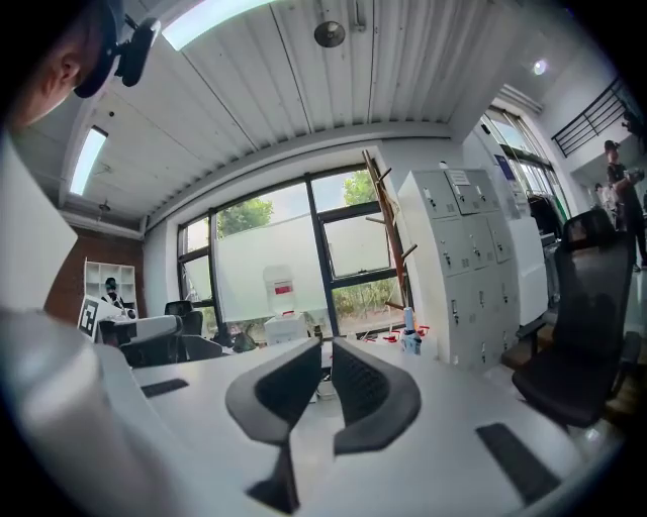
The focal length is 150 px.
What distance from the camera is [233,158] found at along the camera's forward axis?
1.629m

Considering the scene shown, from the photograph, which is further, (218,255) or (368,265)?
(218,255)

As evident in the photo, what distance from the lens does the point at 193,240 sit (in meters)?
2.220

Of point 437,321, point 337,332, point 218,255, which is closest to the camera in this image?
point 437,321

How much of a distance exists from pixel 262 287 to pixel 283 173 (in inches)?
61.10

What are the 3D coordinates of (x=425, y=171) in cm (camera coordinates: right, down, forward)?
(82.3, -76.6, 103.0)

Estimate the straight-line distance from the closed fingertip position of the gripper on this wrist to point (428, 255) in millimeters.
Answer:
1316

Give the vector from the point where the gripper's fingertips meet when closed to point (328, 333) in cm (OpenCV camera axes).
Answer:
(2.6, 81.3, 164.9)

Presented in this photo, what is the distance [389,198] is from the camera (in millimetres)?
602

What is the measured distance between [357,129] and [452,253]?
5.724 feet

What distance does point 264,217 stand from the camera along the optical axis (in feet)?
6.630

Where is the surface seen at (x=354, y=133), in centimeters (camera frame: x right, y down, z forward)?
(33.4, -154.9, 149.3)

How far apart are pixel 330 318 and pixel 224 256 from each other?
1781mm

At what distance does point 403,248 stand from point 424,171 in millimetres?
845

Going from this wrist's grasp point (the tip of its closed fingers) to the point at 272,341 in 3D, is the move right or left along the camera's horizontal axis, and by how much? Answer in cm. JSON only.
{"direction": "left", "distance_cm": 45.3}

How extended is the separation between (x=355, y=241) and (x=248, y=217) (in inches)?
62.36

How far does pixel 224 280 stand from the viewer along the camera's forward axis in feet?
6.670

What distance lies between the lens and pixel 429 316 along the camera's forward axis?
122.0 cm

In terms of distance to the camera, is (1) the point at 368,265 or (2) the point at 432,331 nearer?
(2) the point at 432,331

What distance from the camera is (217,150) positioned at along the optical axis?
142.5 cm

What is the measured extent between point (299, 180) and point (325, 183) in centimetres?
35.9

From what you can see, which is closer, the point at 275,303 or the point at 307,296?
the point at 275,303

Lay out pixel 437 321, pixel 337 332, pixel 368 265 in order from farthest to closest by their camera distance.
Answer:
pixel 368 265
pixel 337 332
pixel 437 321

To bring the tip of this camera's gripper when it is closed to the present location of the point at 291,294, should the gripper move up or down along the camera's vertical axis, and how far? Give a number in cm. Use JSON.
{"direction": "down", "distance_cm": 23.0}

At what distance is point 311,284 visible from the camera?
183.4cm

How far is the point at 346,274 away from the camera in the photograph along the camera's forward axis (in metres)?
1.929

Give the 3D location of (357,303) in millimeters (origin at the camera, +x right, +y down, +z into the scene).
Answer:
(378, 500, 1810)
